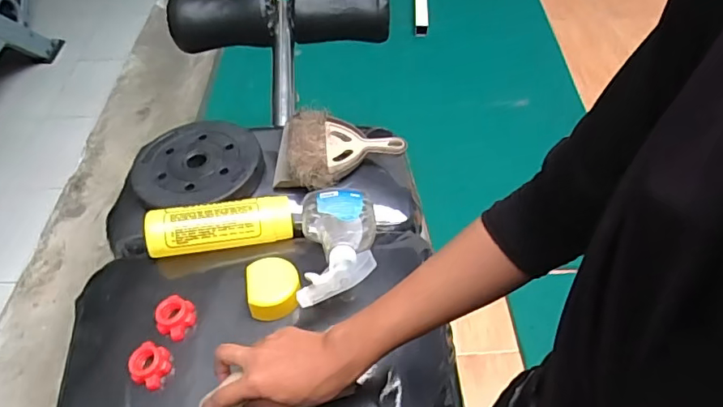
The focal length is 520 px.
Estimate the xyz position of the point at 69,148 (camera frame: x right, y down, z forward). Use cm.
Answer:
(-115.4, -21.6, 209.1)

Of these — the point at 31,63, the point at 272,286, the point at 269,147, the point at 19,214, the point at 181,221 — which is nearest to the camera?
the point at 272,286

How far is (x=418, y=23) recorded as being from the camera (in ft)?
6.454

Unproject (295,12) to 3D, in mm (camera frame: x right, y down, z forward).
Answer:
(-143, -414, 1133)

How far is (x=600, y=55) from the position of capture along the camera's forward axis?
1.953 m

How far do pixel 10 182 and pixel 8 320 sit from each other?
880 mm

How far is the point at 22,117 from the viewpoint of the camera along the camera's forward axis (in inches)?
78.47

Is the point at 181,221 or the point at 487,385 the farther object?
the point at 487,385

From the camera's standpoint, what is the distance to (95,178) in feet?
5.132

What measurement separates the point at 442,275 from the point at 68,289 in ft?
4.026

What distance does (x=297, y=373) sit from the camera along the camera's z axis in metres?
0.446

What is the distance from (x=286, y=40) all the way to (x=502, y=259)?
861 millimetres

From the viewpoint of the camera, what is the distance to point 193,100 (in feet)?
5.868

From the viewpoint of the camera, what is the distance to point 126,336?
596 mm

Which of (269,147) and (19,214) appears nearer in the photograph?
(269,147)

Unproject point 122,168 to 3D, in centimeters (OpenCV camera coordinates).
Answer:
(-72.3, -10.7, 159.9)

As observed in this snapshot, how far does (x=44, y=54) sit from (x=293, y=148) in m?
2.077

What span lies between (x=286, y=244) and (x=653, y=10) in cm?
201.9

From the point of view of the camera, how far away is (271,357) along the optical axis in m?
0.457

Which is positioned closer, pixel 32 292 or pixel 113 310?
pixel 113 310

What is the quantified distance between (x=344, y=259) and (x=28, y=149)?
1903 millimetres

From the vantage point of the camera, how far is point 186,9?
112.3 centimetres

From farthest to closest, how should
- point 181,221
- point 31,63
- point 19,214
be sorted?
point 31,63 > point 19,214 > point 181,221
